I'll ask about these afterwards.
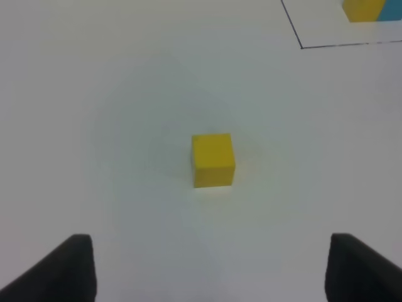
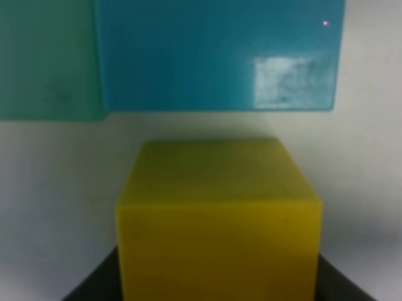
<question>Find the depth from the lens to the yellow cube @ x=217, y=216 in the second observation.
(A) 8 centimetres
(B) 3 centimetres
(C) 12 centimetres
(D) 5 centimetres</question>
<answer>A</answer>
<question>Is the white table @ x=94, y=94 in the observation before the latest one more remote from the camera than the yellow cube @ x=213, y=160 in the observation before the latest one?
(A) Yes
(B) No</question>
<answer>A</answer>
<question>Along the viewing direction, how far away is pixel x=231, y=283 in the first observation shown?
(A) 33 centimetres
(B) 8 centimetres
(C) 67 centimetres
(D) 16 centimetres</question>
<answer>A</answer>
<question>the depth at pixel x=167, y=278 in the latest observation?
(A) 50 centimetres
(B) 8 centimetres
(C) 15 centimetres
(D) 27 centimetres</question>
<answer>B</answer>
